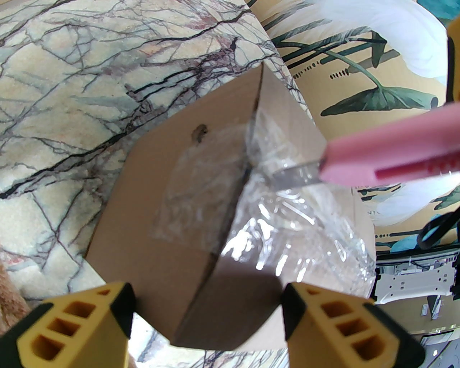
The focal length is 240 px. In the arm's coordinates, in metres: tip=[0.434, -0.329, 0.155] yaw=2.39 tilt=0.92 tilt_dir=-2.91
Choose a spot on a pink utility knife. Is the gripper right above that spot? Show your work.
Pink utility knife: pixel (388, 158)
Where the gripper would land: (196, 287)
Gap right in the picture ≈ -0.006 m, ignoring height (the point only appears right of the landing spot because of the viewpoint)
Gap up in the picture ≈ 0.034 m
Picture right, in the arm's axes = (cos(yaw), sin(yaw)) = (cos(2.39), sin(2.39)) = (-0.731, 0.683)
Picture up, in the arm's axes = (-sin(yaw), cos(yaw)) = (-0.683, -0.731)
Move = gap right · picture right + gap up · picture up = -0.006 · (-0.731, 0.683) + 0.034 · (-0.683, -0.731) = (-0.019, -0.029) m
New position = tip + move = (0.434, -0.329) + (-0.019, -0.029) = (0.415, -0.358) m
Length of the move = √((-0.019)² + (-0.029)²) = 0.035 m
Lined up (within 0.02 m)? 0.035 ≥ 0.02, so no
